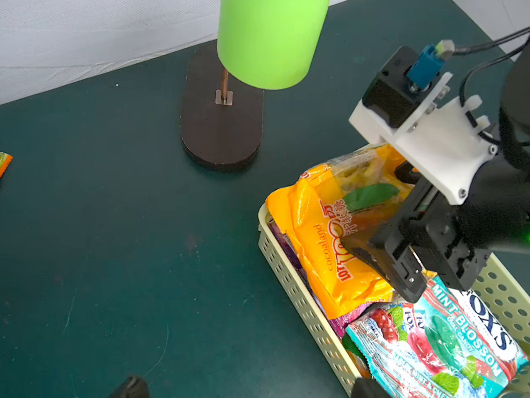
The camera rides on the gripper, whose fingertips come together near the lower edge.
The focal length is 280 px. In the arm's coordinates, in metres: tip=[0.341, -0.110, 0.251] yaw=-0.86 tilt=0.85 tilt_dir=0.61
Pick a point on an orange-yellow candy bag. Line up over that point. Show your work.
Orange-yellow candy bag: pixel (348, 194)
Spot straight below the gripper: (226, 366)
Gap right in the image ≈ 0.108 m
Gap up in the image ≈ 0.146 m
Image right, in the arm's axes = (cos(yaw), sin(yaw)) = (cos(-0.86), sin(-0.86)) = (0.652, -0.758)
Image up, in the arm's axes = (-sin(yaw), cos(yaw)) = (0.758, 0.652)
Move = gap right × image right + gap up × image up = 0.108 × (0.652, -0.758) + 0.146 × (0.758, 0.652) = (0.181, 0.013) m
Target = tip + move = (0.341, -0.110) + (0.181, 0.013) = (0.522, -0.097) m
Distance to move = √(0.181² + 0.013²) = 0.181 m
Lined up to begin with (within 0.02 m)? 0.181 ≥ 0.02, so no
